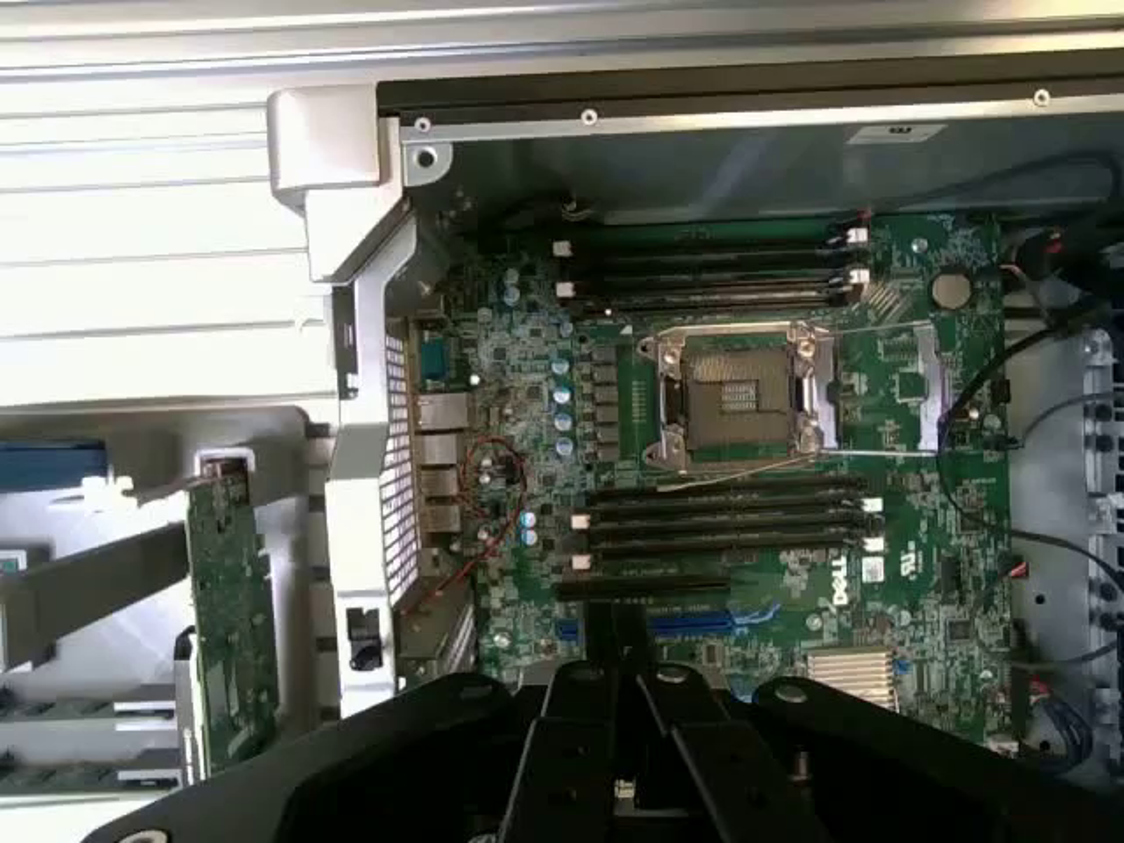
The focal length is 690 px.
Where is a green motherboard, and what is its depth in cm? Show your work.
Location: (910, 596)
Opposite edges: (461, 492), (937, 479)
Apparent size = sqrt((937 - 461)^2 + (492 - 479)^2) = 476 px
Real size: about 24.9 cm
Distance = focal length * real size / apparent size = 690 * 24.9 / 476 = 36.1 cm
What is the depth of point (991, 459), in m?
0.359
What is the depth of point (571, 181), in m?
0.275
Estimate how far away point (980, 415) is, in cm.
35.5
